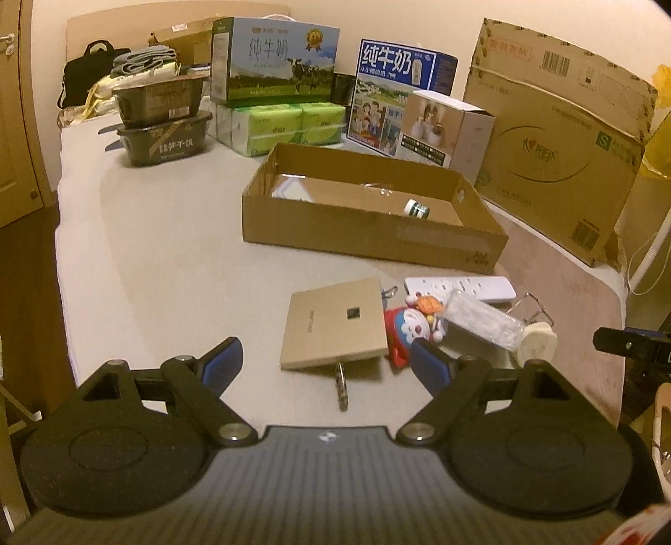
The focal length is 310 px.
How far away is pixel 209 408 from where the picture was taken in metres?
0.067

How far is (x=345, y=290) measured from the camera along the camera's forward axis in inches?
11.50

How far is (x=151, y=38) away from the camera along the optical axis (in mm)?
1015

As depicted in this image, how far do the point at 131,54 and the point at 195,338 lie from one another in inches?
48.00

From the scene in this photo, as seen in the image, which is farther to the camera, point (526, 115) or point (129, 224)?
point (526, 115)

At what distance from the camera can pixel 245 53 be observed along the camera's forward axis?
1.663 feet

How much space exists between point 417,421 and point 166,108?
644 mm

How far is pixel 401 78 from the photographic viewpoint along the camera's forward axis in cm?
59.5

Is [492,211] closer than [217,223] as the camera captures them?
No

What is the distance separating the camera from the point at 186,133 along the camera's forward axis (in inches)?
21.57

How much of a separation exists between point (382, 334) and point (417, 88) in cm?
57.3

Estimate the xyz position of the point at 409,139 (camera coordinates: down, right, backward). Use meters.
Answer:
(-0.248, 0.161, -0.563)

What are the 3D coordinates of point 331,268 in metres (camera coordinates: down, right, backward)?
(0.003, 0.004, -0.364)

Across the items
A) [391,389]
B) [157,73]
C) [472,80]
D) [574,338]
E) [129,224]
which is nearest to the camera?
[391,389]

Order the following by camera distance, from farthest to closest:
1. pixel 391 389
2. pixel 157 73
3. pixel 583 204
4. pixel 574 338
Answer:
pixel 157 73 > pixel 583 204 > pixel 574 338 > pixel 391 389

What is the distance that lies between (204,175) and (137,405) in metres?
0.530

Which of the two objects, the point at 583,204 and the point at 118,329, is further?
the point at 583,204

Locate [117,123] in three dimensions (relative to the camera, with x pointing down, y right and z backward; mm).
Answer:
(-467, -685, -772)

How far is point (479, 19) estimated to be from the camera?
0.837 metres

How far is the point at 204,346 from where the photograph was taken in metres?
0.257

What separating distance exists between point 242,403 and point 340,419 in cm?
7.8

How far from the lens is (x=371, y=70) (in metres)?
0.643

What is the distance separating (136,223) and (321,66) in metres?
0.547
